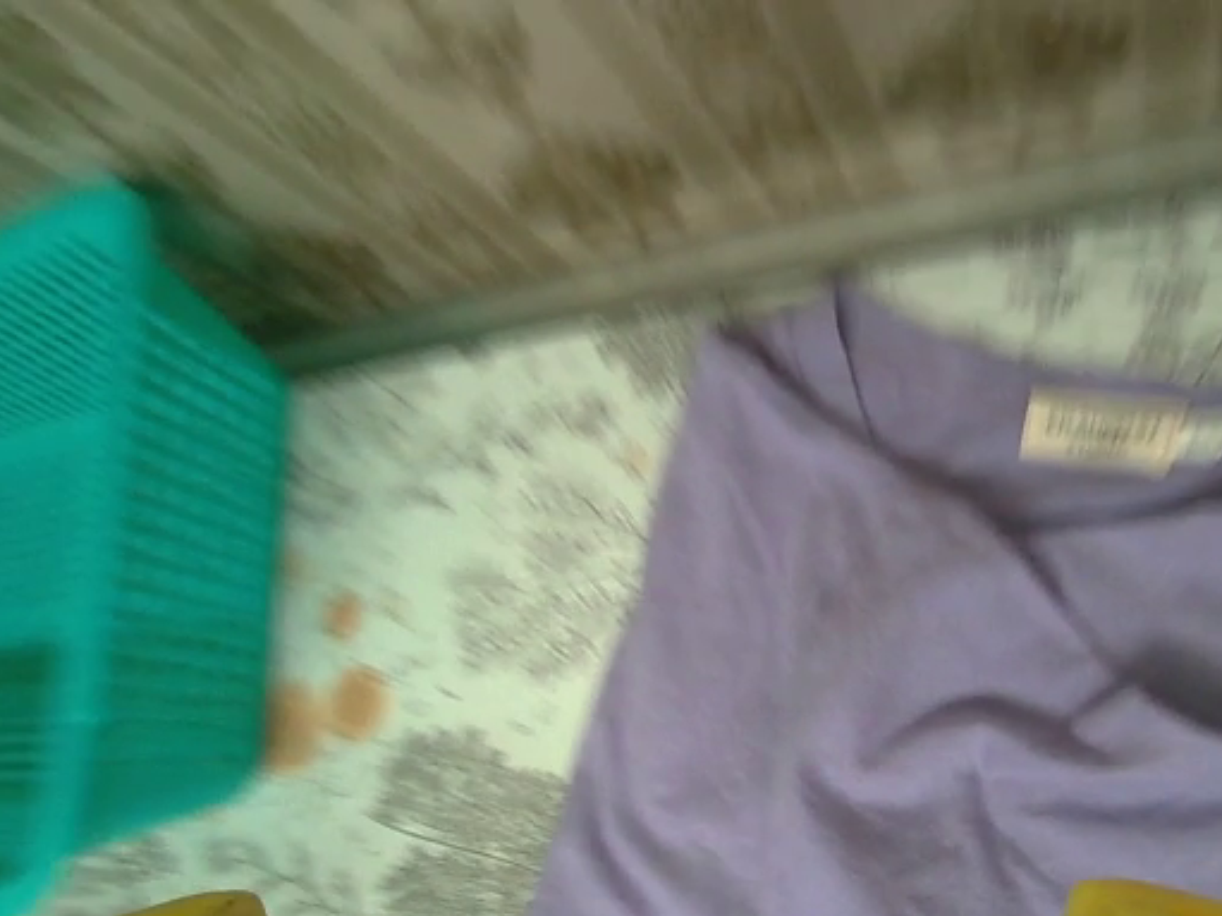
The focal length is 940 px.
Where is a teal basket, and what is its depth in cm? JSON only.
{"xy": [108, 560], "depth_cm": 30.7}
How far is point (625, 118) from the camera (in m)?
0.298
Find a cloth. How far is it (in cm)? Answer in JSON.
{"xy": [938, 680], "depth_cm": 27.3}
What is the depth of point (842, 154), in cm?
30.8
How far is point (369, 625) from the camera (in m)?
0.382
